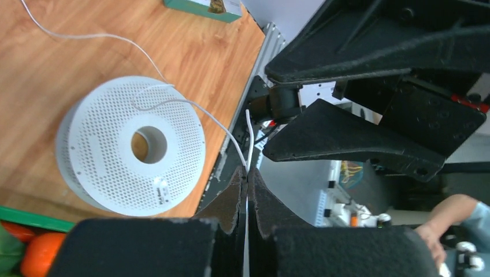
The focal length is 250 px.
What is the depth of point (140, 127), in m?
0.35
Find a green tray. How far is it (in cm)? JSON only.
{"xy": [13, 216], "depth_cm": 24.6}
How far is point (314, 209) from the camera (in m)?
0.82
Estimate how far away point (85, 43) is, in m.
0.37
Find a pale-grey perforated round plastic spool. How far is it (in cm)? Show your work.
Location: (130, 187)
Endpoints: (85, 97), (180, 201)
Span in the image = √((180 - 85)² + (201 - 97)²) = 141 px
Actual span ≈ 19.3 cm
Distance from the camera = focal length × actual span / span in the image = 250 × 19.3 / 141 = 34.2 cm
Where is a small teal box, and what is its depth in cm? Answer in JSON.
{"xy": [216, 11], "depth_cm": 54.1}
